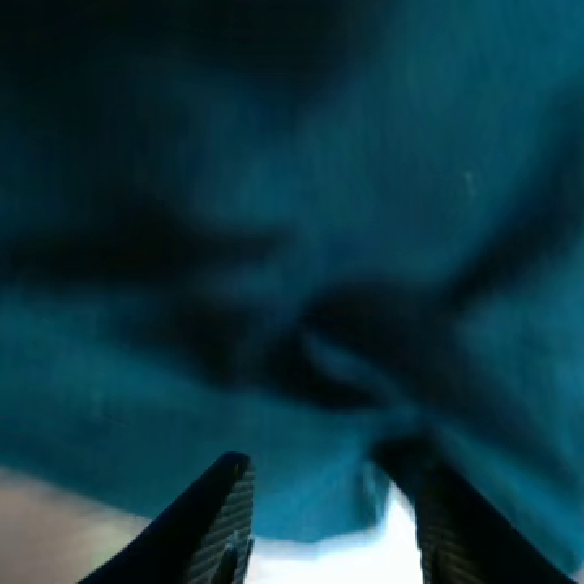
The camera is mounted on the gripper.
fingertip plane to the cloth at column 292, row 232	0.8in
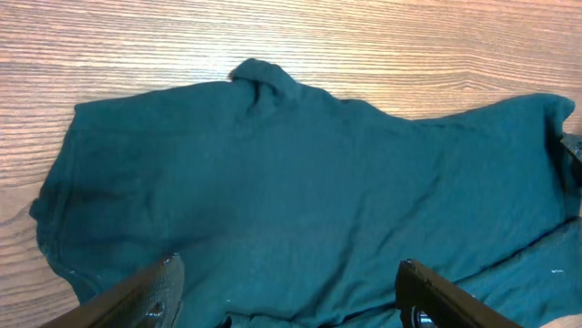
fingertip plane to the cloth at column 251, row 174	6.6in
